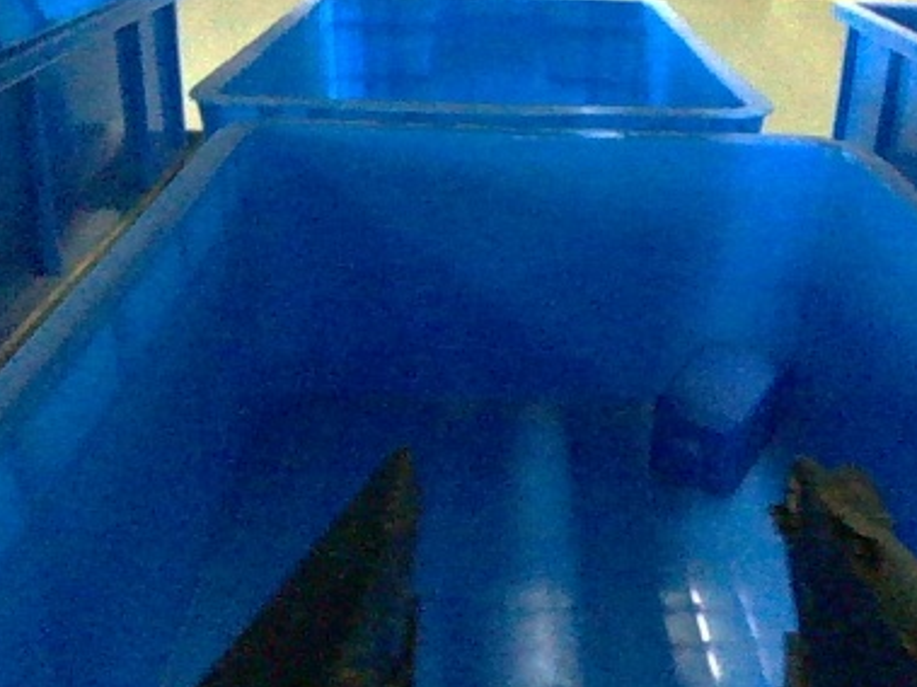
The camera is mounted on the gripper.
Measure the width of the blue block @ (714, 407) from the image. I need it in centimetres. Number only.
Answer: 6.0
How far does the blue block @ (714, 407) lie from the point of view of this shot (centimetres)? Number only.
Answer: 46.5
